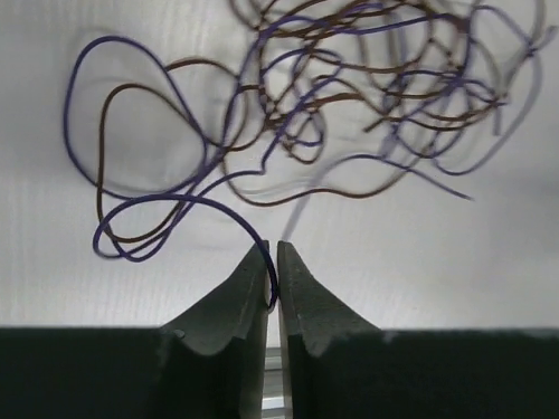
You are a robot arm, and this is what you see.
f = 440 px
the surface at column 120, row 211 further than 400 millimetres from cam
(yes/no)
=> no
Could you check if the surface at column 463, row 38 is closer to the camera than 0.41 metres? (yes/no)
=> yes
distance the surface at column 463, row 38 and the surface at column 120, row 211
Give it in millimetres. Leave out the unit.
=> 186
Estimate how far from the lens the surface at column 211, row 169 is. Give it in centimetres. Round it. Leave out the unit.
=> 20
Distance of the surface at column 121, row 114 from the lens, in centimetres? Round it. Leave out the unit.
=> 17
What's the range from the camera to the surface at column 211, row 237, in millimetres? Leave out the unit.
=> 211
